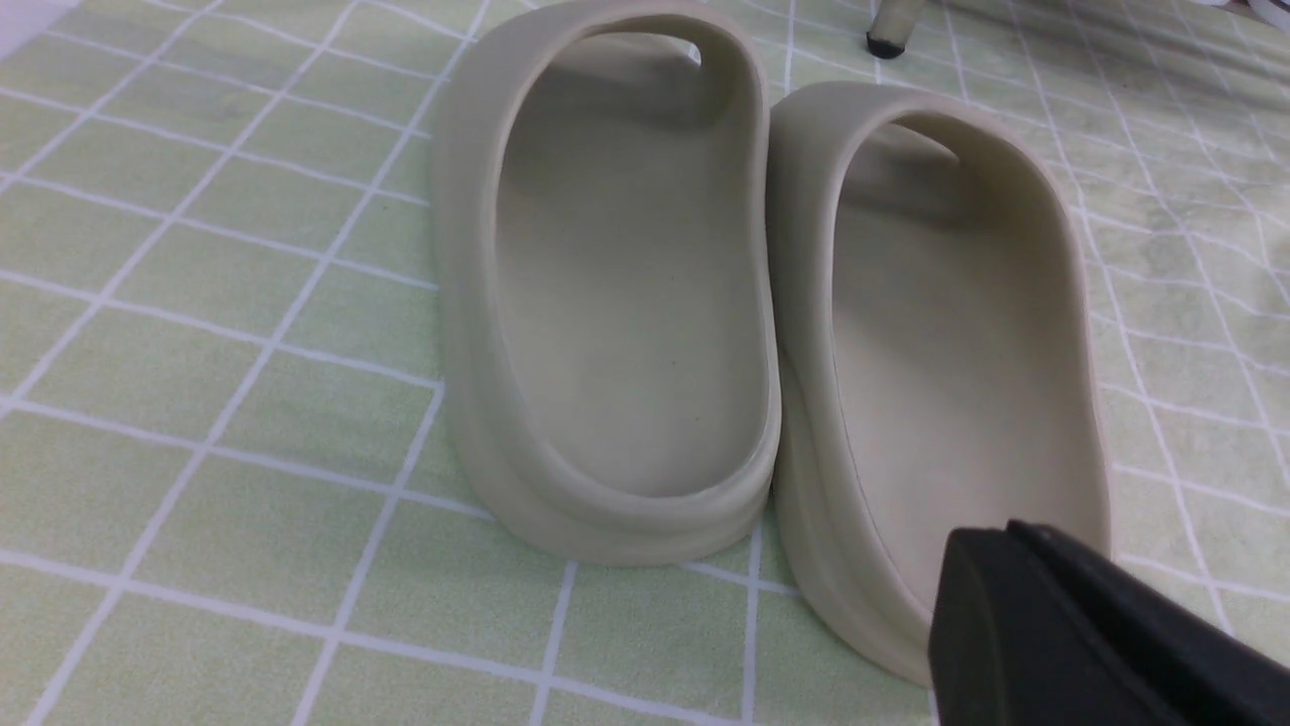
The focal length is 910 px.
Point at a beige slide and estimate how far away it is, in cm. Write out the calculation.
Pixel: (947, 333)
Endpoints: (782, 386), (1090, 377)
Apparent span = sqrt((1090 - 782)**2 + (386 - 377)**2) = 308 px
Actual span ~ 9.3 cm
Distance = focal length * actual span / apparent span = 910 * 9.3 / 308 = 27.5 cm
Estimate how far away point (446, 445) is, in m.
0.24
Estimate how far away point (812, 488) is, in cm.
23.5
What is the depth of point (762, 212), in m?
0.28
